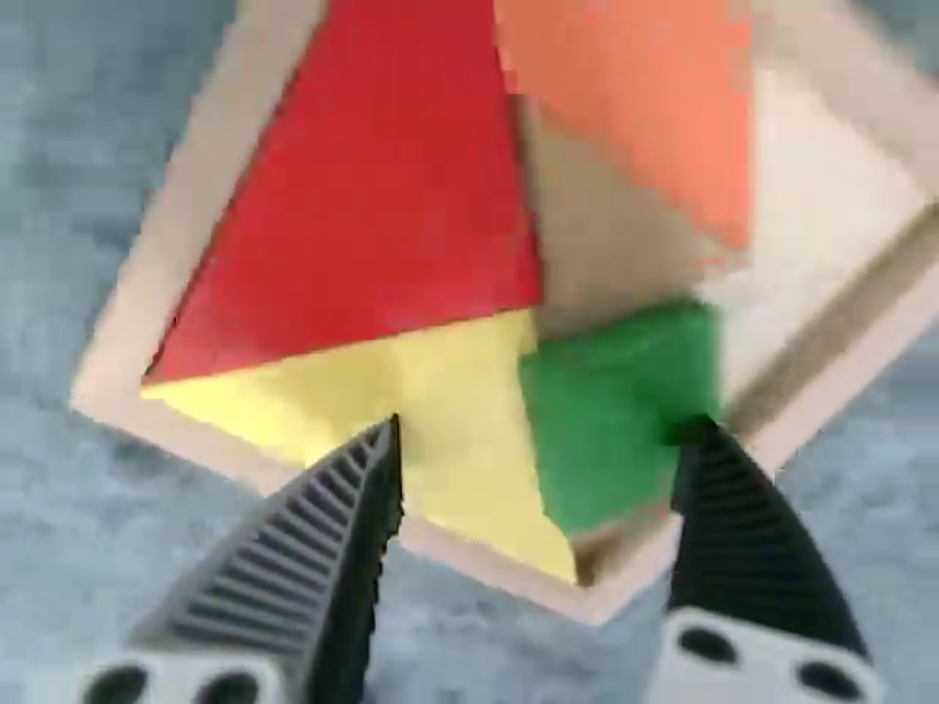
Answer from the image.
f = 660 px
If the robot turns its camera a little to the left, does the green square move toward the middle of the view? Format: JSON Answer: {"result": "no"}
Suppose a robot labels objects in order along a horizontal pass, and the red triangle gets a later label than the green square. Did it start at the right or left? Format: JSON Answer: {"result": "right"}
